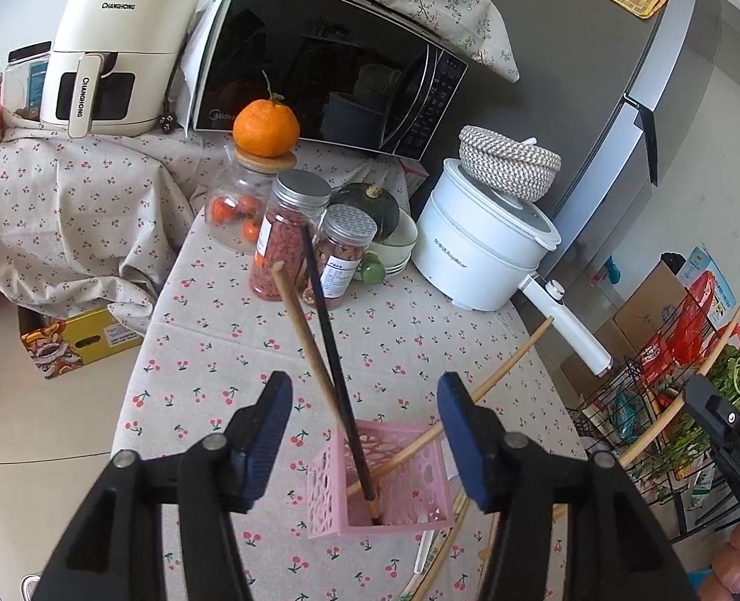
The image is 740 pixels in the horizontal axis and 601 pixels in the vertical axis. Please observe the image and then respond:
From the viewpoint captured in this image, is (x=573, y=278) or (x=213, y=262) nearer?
(x=213, y=262)

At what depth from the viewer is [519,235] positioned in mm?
405

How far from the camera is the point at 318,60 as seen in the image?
365 mm

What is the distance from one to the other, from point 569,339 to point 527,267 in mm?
135

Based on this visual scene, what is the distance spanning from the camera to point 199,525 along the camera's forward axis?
4.5 cm

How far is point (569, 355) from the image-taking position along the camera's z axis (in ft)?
3.896

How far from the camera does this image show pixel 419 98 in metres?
0.493

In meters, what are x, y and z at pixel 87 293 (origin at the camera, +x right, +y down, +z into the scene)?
(-0.476, -0.010, 0.386)

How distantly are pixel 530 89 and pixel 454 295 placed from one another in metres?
0.518

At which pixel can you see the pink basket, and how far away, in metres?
[404,513], 0.200 metres

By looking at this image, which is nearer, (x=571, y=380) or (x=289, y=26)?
(x=289, y=26)

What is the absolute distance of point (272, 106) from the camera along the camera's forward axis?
30.9 cm

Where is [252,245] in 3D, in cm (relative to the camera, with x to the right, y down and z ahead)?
(-15.3, -7.2, 39.3)

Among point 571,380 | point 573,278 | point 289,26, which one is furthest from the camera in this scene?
point 571,380

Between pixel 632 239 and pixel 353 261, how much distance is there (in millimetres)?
2661

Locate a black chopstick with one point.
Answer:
(334, 357)

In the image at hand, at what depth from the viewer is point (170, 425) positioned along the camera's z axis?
8.59 inches

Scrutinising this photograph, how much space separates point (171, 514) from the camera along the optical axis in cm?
16.7

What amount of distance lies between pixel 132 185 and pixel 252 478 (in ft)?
1.504
